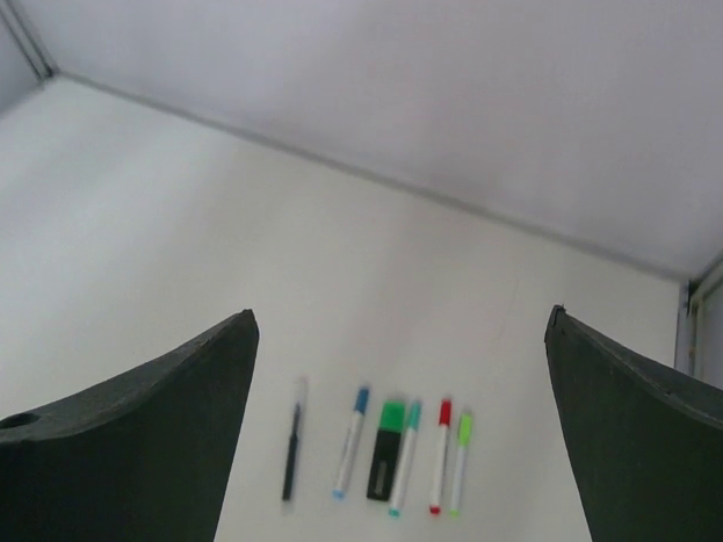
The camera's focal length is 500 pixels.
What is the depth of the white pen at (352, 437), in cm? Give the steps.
Actual size ≈ 12.3 cm
Edge pixels: (337, 498), (365, 386)
Size in pixels = sqrt((365 - 337)^2 + (498 - 386)^2) = 115 px
Distance = focal length * actual size / size in pixels = 500 * 12.3 / 115 = 53.5 cm
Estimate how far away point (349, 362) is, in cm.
61.3
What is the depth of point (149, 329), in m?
0.620
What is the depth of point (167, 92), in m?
0.844
